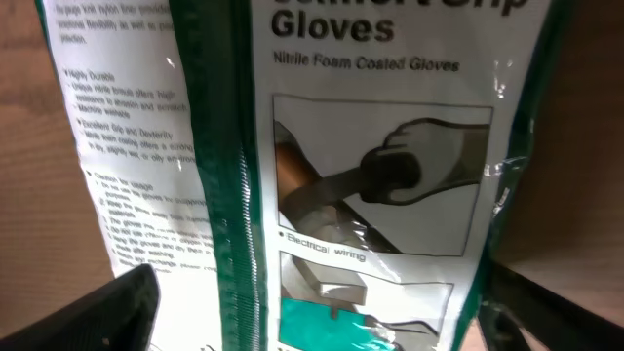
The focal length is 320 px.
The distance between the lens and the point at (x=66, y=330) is 0.06 meters.
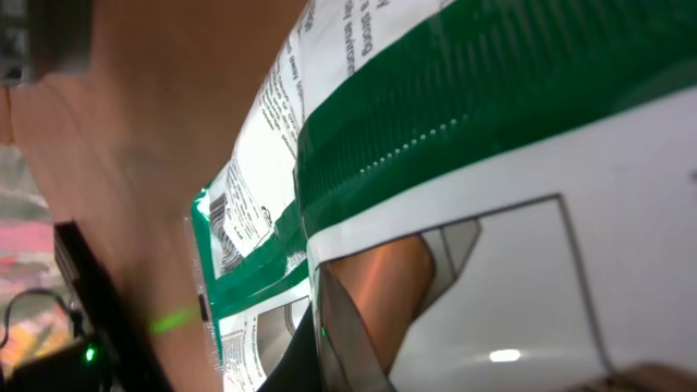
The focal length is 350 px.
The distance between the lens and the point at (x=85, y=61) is 0.33 meters.
